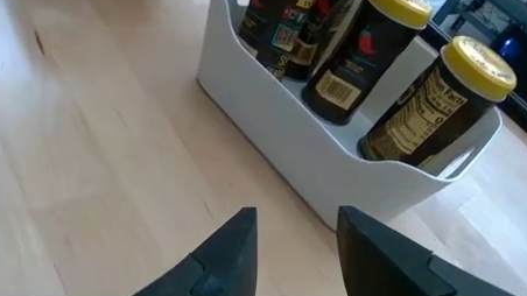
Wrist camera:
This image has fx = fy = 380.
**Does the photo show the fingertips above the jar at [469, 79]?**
no

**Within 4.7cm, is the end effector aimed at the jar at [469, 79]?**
no

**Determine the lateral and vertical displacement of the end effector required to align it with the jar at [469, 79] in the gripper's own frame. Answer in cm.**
11.0cm right, 2.1cm up

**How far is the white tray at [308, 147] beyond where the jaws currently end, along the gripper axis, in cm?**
12.5cm

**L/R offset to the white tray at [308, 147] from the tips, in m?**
0.015m right

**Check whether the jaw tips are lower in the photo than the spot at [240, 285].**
no

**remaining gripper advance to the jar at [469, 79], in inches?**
5.2in

